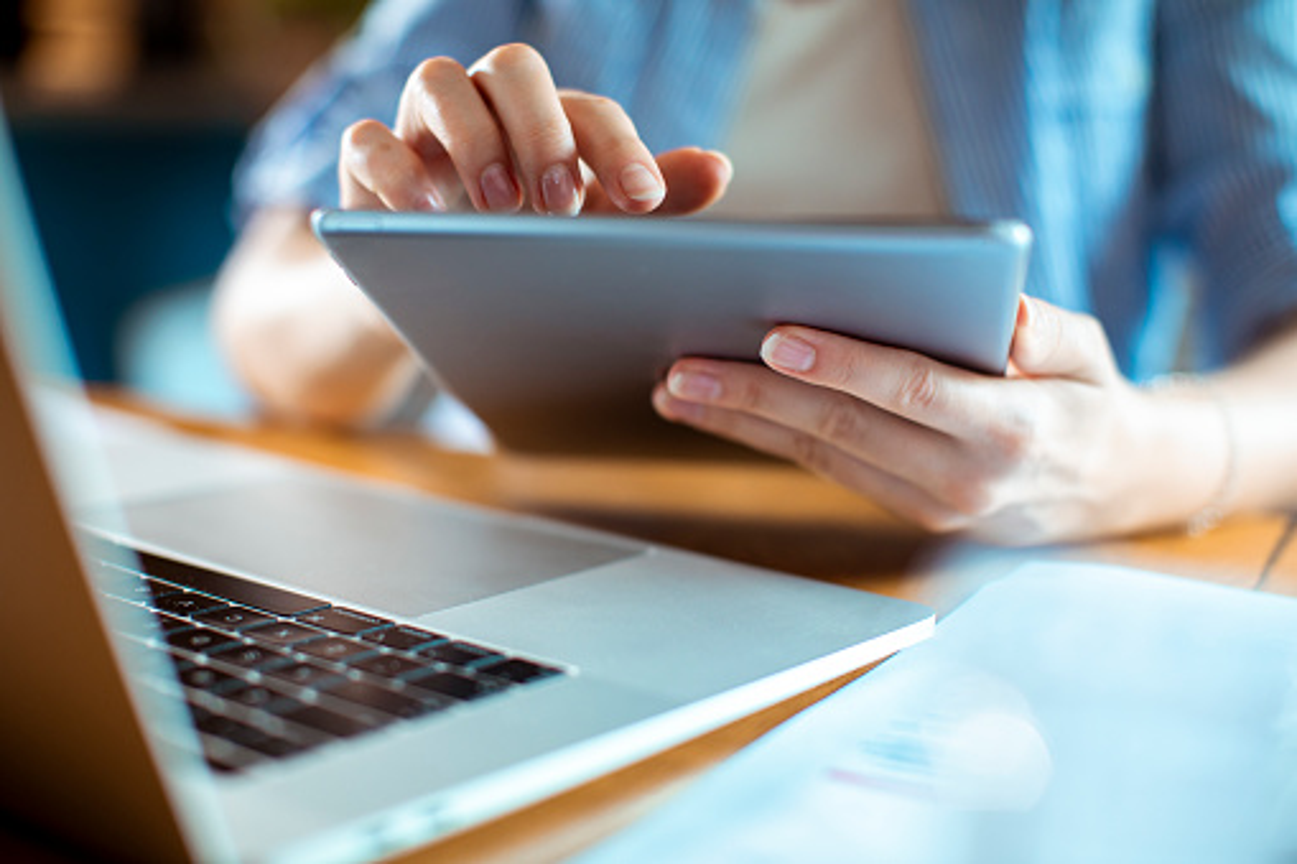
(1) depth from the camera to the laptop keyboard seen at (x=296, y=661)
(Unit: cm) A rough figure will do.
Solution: Roughly 39 centimeters
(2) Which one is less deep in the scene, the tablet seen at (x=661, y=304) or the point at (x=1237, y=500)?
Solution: The tablet seen at (x=661, y=304)
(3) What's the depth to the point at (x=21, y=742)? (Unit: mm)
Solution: Roughly 352 millimeters
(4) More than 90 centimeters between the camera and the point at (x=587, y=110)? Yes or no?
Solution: No
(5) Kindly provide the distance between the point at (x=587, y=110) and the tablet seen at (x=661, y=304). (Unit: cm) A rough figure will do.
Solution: Roughly 7 centimeters
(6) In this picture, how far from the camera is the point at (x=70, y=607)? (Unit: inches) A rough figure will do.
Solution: Roughly 13 inches
